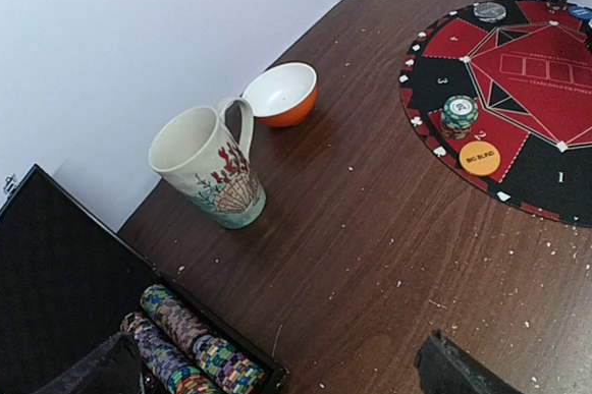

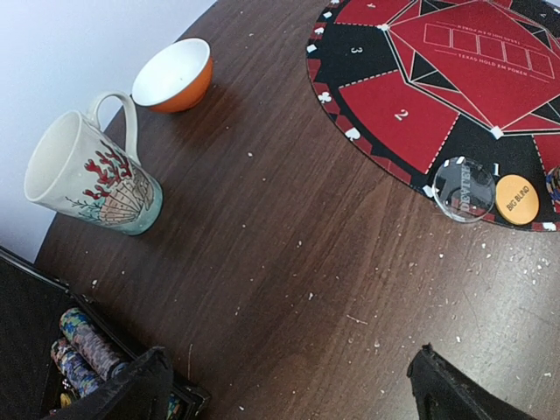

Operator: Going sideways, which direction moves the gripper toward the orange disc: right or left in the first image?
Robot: Right.
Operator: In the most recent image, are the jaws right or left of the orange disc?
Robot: Left.
